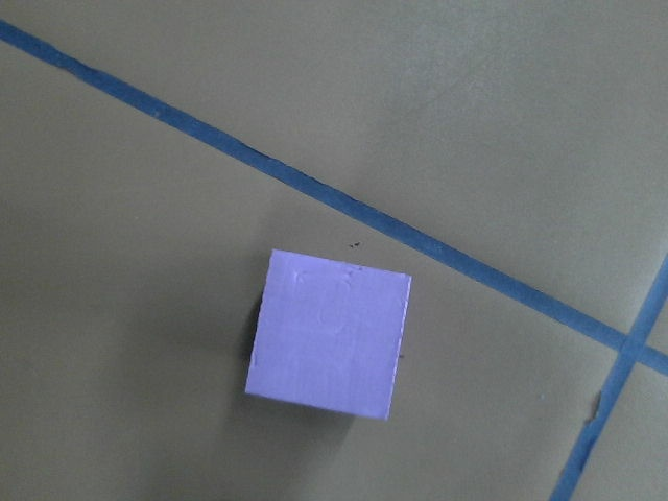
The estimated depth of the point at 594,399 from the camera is 10.1 in.
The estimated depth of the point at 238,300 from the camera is 10.2 in.
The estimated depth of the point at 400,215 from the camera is 10.3 in.
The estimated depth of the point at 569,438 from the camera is 10.1 in.
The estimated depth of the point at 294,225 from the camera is 10.3 in.
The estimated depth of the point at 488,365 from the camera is 10.2 in.
